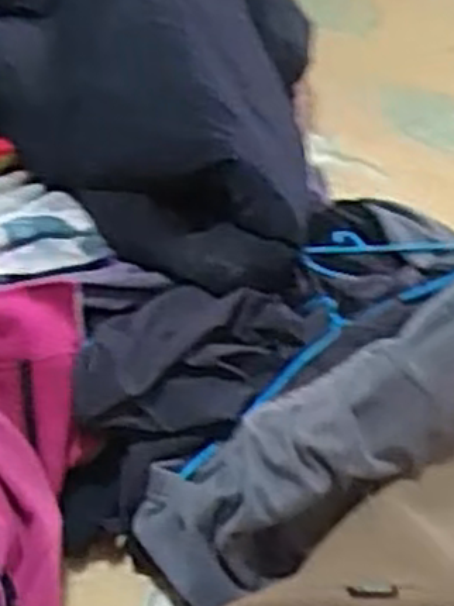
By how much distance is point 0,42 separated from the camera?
42.74 inches

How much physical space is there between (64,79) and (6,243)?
0.22m

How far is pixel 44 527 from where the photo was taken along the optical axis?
0.69m

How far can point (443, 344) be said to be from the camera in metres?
0.74

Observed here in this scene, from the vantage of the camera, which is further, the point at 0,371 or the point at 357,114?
the point at 357,114

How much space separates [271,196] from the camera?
901mm

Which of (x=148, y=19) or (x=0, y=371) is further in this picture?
(x=148, y=19)

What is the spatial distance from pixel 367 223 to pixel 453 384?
0.39 meters

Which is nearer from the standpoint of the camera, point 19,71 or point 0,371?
point 0,371

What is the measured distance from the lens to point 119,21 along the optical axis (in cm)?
105.9

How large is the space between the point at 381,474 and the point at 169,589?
17.4 cm

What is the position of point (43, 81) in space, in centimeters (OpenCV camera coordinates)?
(-18.2, -21.6, 102.6)

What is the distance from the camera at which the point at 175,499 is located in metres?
0.74

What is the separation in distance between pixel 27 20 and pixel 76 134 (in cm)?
22.1

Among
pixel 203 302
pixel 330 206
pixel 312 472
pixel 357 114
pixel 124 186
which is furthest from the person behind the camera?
pixel 357 114

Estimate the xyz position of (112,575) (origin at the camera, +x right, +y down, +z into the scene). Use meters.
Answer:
(-0.086, 0.207, 0.756)

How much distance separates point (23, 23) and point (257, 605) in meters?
0.69

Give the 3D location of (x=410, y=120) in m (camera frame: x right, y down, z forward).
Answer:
(0.215, -0.212, 1.296)

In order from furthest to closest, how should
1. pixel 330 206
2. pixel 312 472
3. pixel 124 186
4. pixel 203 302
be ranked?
pixel 330 206, pixel 124 186, pixel 203 302, pixel 312 472

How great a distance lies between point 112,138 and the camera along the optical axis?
3.060 ft

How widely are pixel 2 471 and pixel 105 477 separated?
9.2cm

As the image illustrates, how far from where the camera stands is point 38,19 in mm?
1100

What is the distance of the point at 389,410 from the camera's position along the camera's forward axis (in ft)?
2.39
